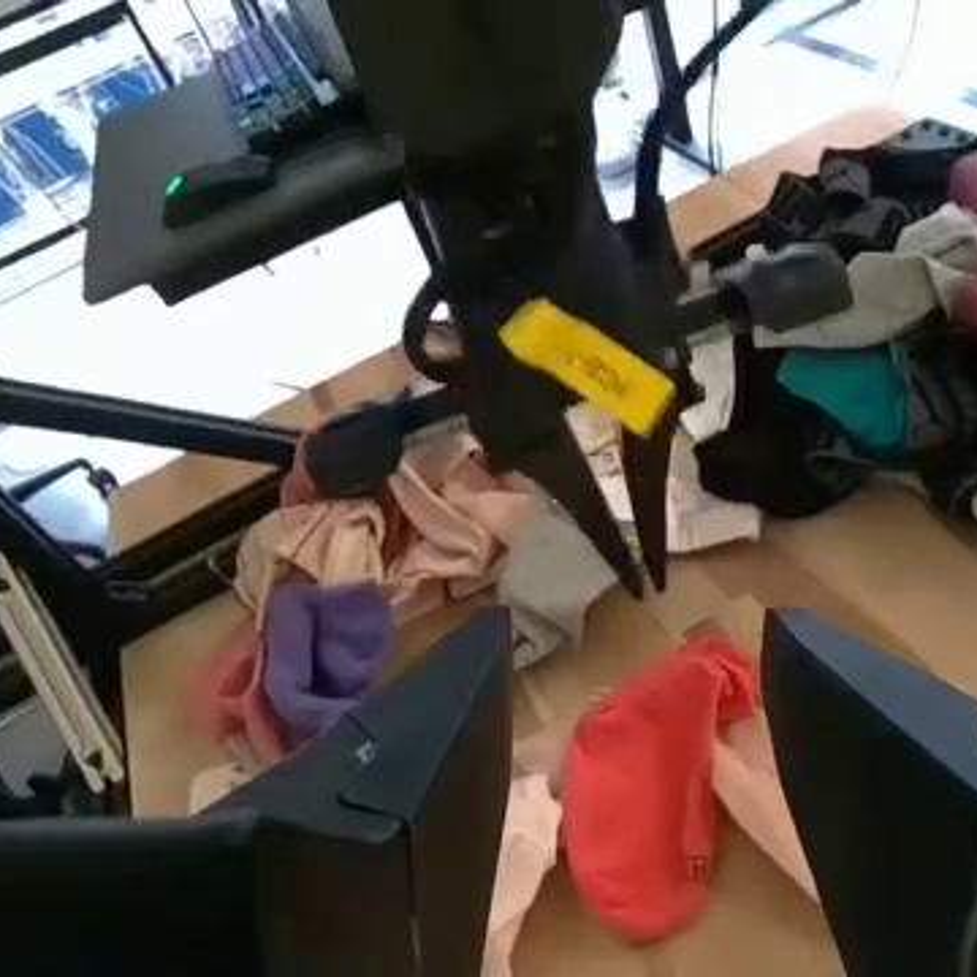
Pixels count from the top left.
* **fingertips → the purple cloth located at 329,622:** 0.409 meters
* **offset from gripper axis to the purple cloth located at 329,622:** 0.147 meters left, then 0.186 meters down
